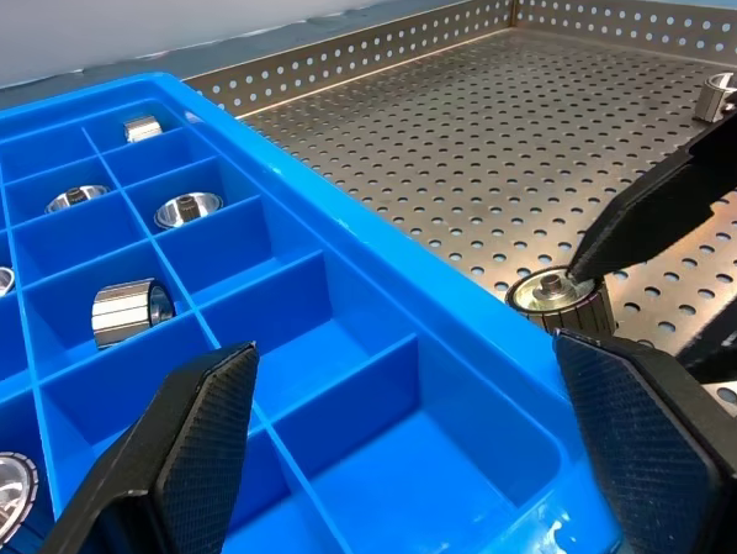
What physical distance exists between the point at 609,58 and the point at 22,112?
1.606 ft

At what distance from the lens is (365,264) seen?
0.153 m

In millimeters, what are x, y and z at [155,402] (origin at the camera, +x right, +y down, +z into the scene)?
(-33, 20, 74)

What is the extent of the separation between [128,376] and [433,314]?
3.83 inches

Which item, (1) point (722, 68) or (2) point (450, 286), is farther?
(1) point (722, 68)

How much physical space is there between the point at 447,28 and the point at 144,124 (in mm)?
364

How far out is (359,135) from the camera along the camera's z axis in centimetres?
36.8

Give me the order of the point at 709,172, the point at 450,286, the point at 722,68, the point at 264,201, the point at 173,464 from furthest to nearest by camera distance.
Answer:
the point at 722,68, the point at 264,201, the point at 709,172, the point at 450,286, the point at 173,464

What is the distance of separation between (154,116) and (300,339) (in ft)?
0.661

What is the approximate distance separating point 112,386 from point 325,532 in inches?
3.33

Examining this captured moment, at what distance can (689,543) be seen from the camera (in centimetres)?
6.3

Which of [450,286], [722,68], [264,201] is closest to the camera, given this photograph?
[450,286]

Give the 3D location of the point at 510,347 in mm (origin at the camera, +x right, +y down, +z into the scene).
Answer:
(33, 16, 111)

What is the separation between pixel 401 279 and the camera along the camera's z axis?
0.138m

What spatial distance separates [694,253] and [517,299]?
5.35 inches

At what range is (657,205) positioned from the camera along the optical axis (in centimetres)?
16.1

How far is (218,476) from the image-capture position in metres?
0.078

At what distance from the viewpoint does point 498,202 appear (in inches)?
11.29

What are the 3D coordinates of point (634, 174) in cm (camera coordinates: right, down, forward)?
(16.7, -6.4, 30.5)

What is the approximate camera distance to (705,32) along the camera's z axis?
1.377 ft

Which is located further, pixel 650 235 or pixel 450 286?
pixel 650 235

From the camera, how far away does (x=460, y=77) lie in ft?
1.500

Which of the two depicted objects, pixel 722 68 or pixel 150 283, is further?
pixel 722 68
